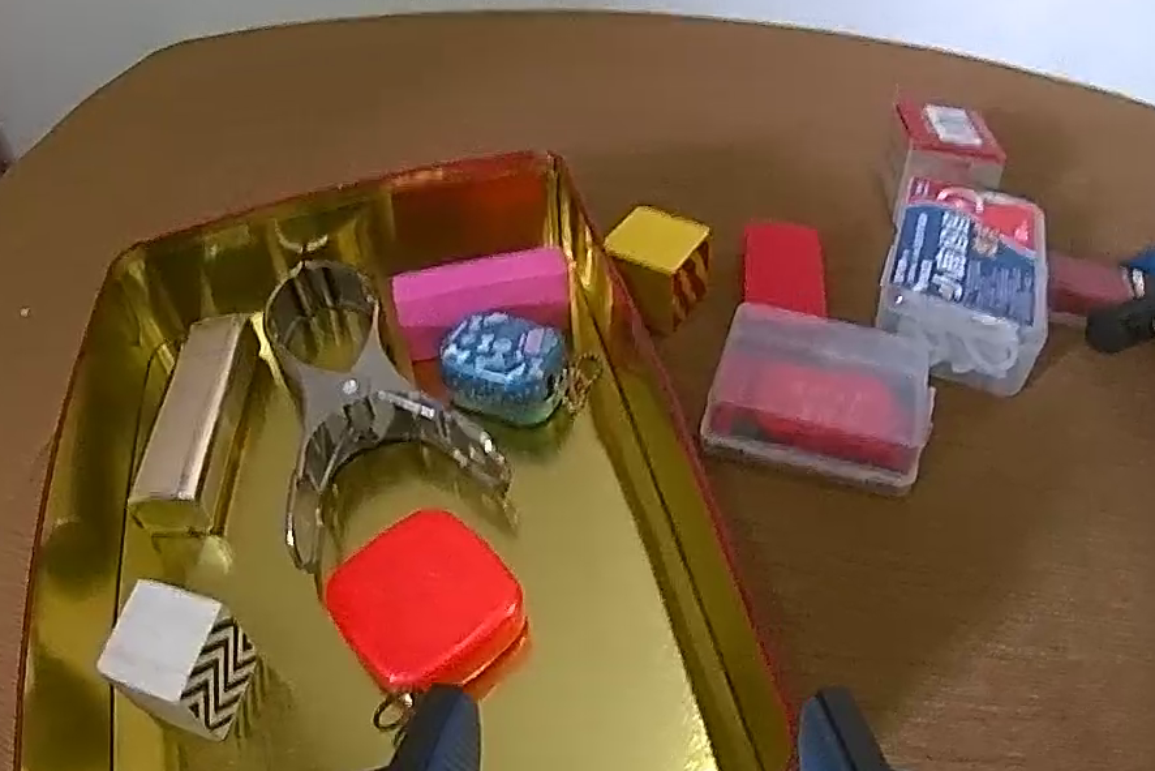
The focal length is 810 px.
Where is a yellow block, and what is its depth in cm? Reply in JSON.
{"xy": [661, 255], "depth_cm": 25.4}
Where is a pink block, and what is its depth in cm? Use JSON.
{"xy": [531, 283], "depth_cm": 24.4}
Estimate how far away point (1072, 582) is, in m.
0.218
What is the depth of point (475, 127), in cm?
36.0
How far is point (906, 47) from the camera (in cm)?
42.6
